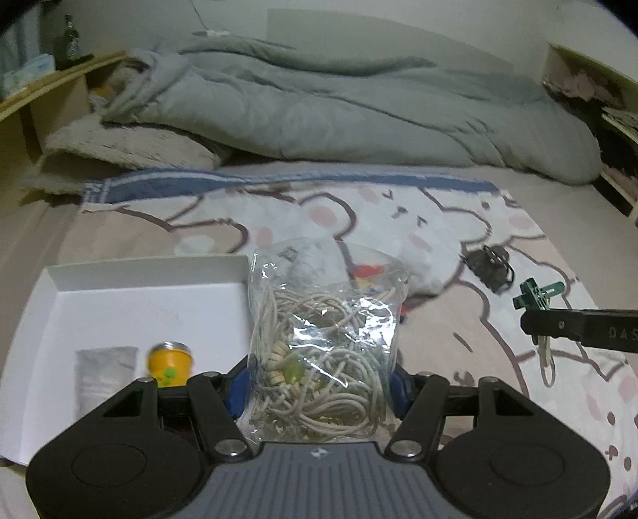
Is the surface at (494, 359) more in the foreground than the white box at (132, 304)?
yes
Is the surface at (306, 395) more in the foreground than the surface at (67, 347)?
yes
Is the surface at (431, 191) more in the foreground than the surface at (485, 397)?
no
